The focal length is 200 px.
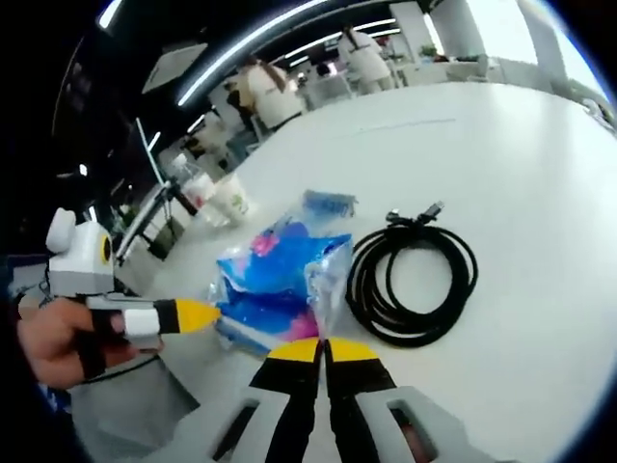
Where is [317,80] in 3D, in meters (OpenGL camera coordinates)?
(0.001, 1.994, -1.972)

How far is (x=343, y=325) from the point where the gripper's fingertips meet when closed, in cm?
3.3

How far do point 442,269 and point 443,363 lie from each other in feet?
0.256

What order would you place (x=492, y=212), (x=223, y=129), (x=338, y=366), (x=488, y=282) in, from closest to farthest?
1. (x=338, y=366)
2. (x=488, y=282)
3. (x=492, y=212)
4. (x=223, y=129)

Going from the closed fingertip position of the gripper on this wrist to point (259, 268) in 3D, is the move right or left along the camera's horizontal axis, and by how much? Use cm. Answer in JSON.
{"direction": "left", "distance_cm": 6.5}

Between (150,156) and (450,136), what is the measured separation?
0.715 metres

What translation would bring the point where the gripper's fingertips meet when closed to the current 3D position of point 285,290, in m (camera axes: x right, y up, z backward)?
(-0.036, 0.016, -0.030)

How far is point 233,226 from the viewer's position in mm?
373

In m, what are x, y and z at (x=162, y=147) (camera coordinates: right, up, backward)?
(-3.716, 2.241, -3.455)

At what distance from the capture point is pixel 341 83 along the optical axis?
1.940 metres

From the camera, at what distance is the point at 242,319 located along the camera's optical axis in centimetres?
16.2

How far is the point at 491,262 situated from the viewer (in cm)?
12.6

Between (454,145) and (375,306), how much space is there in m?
0.293

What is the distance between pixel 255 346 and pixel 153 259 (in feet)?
5.676

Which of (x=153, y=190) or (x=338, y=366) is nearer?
(x=338, y=366)

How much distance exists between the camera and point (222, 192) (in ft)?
1.010

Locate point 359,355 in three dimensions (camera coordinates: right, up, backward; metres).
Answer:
(0.019, -0.052, -0.080)

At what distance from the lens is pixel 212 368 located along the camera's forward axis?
0.569ft

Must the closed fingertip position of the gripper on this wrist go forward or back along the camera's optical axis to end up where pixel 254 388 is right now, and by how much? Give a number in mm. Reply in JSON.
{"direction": "back", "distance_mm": 73}

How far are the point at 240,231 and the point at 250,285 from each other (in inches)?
7.69

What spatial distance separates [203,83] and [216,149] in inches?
74.82

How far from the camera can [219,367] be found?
172 millimetres

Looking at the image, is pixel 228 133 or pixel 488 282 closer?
pixel 488 282

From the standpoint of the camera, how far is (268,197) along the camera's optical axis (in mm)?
387

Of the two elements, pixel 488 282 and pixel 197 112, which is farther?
pixel 197 112

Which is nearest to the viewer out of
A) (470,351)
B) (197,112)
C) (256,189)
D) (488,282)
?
(470,351)

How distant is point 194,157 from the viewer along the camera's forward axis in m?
3.336
